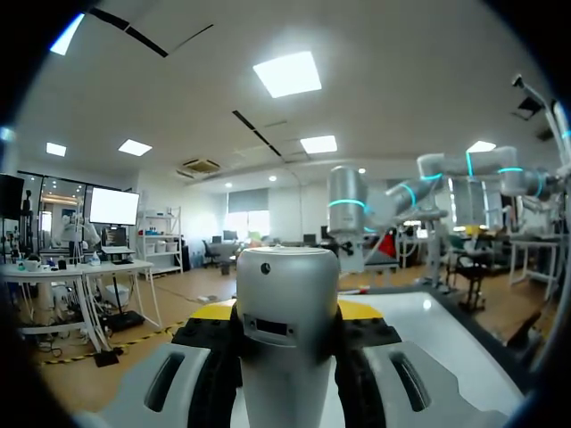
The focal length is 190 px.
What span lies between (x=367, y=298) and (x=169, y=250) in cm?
482.4

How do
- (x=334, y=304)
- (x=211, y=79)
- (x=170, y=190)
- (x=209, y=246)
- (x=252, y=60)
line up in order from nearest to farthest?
(x=334, y=304)
(x=252, y=60)
(x=211, y=79)
(x=170, y=190)
(x=209, y=246)

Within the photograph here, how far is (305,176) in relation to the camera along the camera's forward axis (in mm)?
4966

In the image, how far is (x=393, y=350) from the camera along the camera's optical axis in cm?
5.0

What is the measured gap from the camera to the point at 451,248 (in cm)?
183.3

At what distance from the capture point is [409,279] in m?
2.93

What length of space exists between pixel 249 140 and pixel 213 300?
8.953ft

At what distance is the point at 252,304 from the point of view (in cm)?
7.6

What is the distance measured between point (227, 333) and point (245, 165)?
4520 millimetres

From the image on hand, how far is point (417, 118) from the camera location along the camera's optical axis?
2059 mm

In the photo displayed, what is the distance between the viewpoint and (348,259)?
1.354ft

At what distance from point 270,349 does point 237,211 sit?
5.96 m

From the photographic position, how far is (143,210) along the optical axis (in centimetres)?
339.9

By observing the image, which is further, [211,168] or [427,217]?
[211,168]

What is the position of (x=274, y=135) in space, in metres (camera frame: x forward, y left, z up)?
(2.929, 0.263, 1.433)

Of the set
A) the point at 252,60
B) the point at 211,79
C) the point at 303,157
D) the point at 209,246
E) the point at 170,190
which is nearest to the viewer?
the point at 252,60

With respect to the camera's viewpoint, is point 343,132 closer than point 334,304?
No

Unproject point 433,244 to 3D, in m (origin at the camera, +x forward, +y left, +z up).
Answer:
(1.790, -1.722, -0.290)

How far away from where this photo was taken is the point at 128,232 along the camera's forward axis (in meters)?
3.49

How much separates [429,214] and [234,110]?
2.67 metres

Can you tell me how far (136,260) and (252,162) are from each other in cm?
326.3

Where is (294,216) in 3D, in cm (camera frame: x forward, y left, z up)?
(541.7, -13.7, 12.7)

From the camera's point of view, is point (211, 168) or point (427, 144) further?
point (211, 168)
